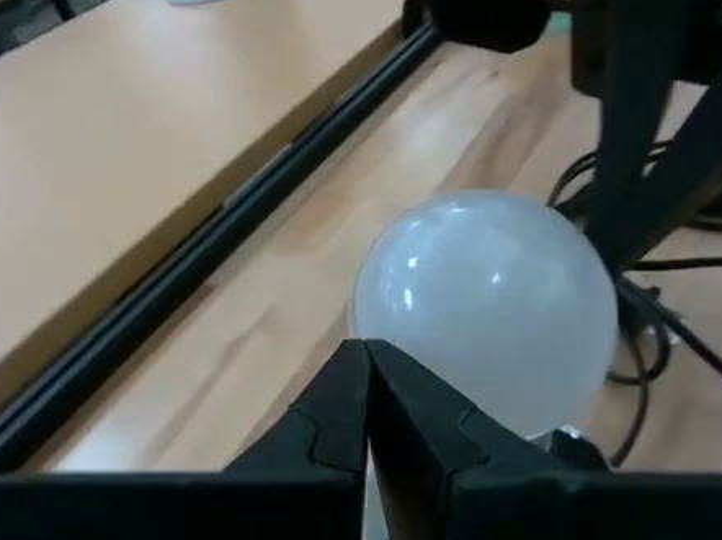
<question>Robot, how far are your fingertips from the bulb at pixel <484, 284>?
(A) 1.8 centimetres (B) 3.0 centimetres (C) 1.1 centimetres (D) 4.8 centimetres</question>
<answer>(B)</answer>
